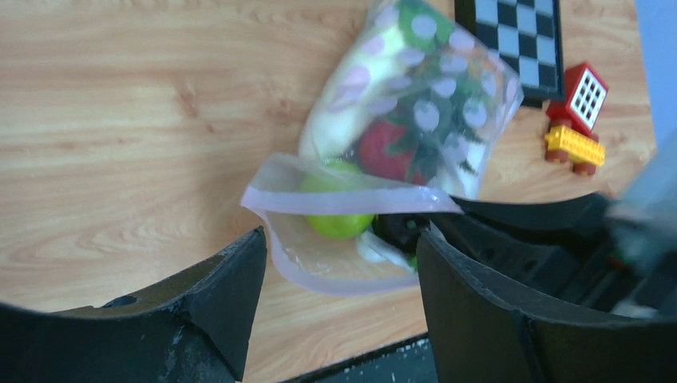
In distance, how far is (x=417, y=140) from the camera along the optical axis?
0.973 ft

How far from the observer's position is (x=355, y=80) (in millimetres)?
314

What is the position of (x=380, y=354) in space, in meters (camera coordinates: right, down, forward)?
(0.040, 0.181, 0.389)

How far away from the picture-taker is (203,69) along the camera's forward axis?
332mm

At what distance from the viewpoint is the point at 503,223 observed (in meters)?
0.183

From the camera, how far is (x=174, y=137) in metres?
0.318

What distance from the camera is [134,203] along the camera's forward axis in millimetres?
303

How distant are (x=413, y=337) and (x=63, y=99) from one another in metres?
0.422

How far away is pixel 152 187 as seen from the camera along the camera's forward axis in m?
0.308

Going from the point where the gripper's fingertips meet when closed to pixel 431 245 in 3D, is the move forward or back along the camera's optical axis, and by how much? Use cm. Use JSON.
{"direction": "back", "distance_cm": 2.5}

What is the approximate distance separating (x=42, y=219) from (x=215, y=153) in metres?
0.145

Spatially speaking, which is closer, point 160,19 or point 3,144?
point 3,144

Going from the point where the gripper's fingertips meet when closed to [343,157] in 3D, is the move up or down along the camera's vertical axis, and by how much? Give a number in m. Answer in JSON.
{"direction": "up", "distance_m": 0.050}

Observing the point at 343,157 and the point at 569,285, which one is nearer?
the point at 569,285

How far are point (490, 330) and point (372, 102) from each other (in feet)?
0.841

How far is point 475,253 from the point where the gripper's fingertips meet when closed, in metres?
0.080

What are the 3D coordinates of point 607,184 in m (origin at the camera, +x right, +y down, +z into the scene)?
(0.435, -0.017, 0.565)

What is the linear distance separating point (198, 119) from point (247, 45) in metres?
0.092

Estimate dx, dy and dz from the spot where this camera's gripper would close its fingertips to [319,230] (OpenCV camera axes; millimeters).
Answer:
(-20, 14, 151)

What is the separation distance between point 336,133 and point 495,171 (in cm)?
26.9

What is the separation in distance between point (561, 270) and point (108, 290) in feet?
1.089

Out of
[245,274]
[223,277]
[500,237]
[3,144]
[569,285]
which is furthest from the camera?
[3,144]

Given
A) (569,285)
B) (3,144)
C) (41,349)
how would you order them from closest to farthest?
(41,349)
(569,285)
(3,144)

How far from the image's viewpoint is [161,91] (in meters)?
0.316

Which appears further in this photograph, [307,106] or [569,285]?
[307,106]

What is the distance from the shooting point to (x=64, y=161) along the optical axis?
0.934 ft

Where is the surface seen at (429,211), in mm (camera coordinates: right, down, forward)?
(54, 11, 220)
